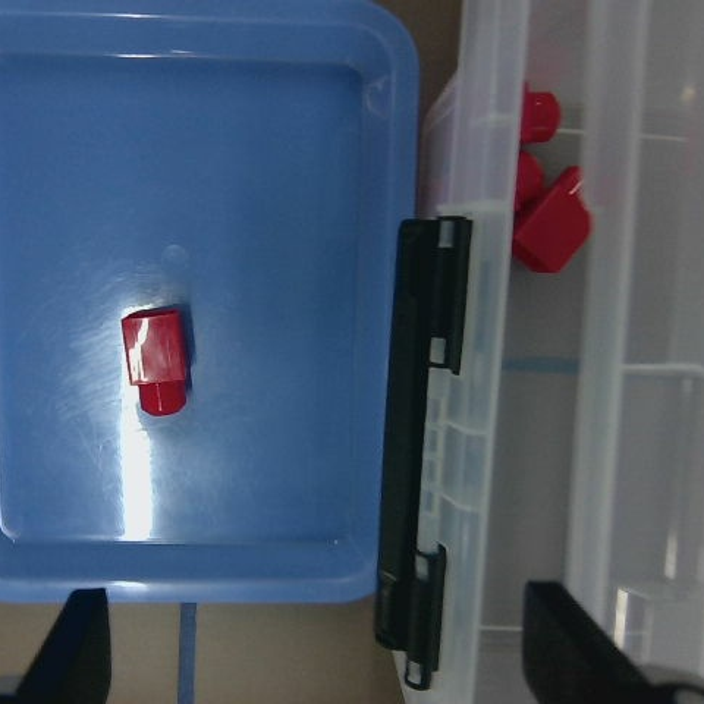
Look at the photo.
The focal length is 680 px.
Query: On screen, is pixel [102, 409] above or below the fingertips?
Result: above
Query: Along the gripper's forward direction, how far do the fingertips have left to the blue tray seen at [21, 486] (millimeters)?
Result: 239 millimeters
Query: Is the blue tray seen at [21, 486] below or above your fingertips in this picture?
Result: above
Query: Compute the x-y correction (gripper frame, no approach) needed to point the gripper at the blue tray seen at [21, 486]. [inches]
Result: 6.1 inches to the left, 1.9 inches down
